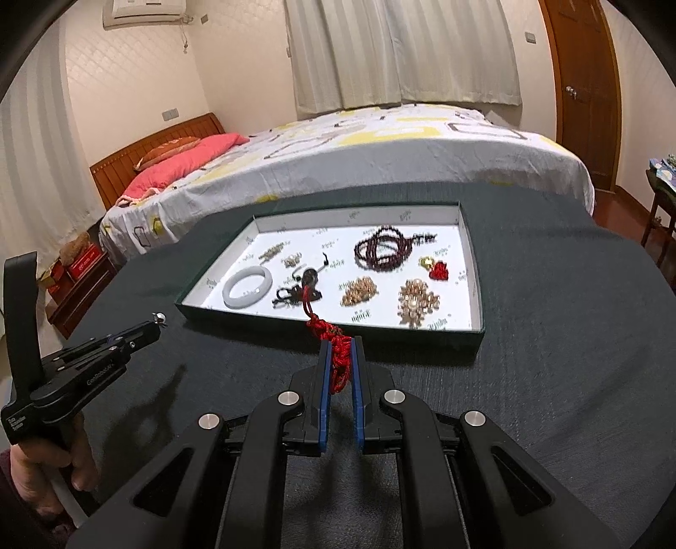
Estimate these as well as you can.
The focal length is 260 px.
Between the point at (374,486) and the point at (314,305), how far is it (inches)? 7in.
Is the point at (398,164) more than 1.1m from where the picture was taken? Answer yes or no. No.
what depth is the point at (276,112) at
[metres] 1.75m.
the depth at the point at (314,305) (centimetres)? 27cm.
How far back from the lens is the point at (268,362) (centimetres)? 23cm.
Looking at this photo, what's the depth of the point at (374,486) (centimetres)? 13cm.
